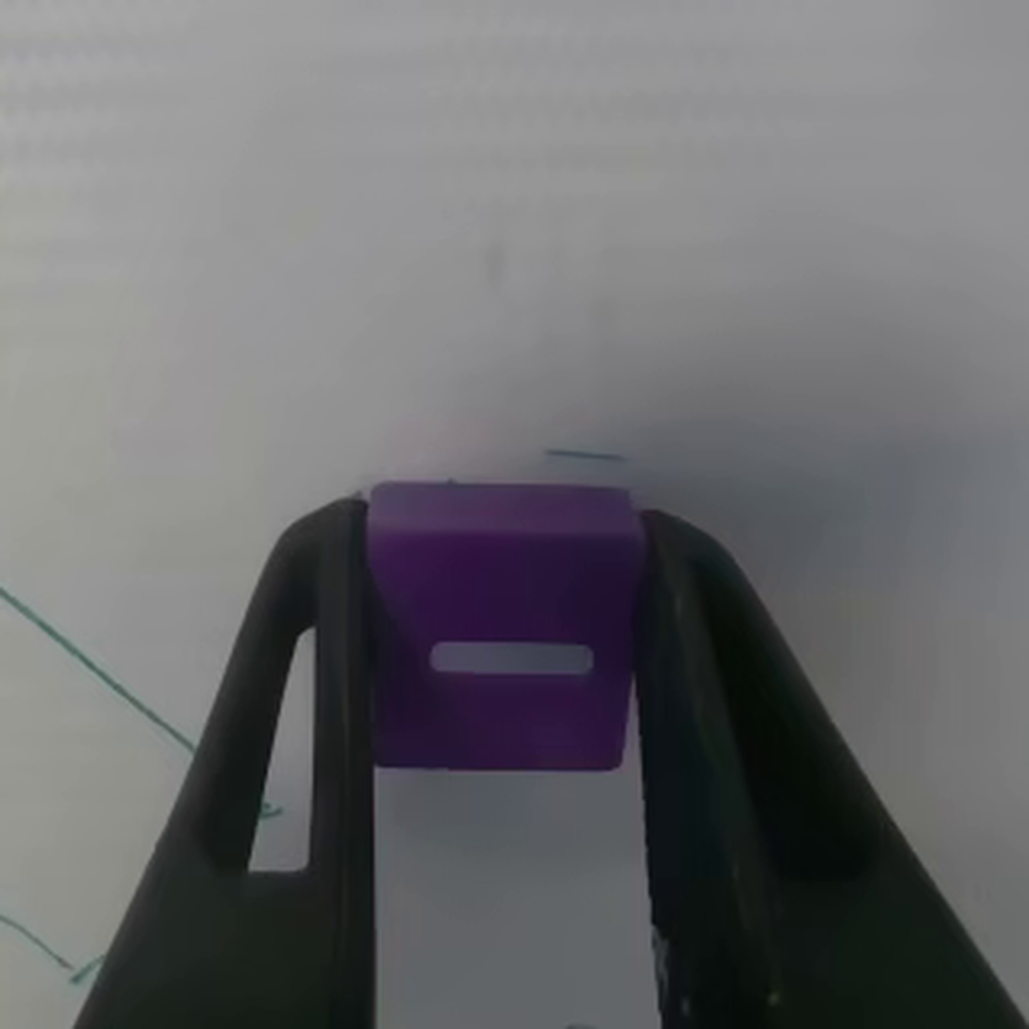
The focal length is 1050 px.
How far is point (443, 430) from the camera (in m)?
0.118
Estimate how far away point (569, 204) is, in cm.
10.7
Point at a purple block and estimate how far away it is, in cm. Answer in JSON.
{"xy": [504, 562], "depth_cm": 11.2}
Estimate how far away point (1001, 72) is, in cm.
10.2
